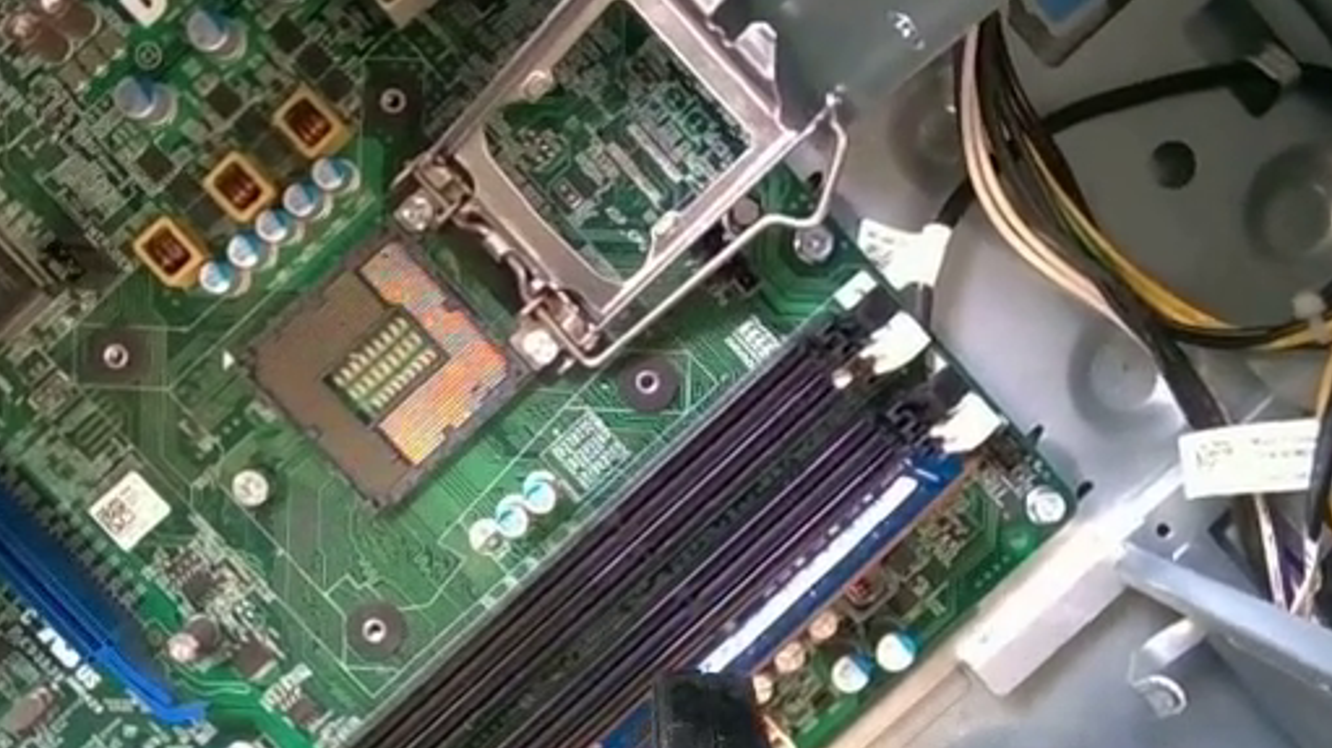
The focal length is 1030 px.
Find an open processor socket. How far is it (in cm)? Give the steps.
Position in the image: (384, 363)
Edges: (311, 292), (457, 445)
Size in the image = sqrt((457 - 311)^2 + (445 - 292)^2) = 211 px
True size: about 4.1 cm
Distance = focal length * true size / size in the image = 1030 * 4.1 / 211 = 20.0 cm
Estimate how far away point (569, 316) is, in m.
0.20
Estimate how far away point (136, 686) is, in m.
0.19
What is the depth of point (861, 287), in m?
0.21
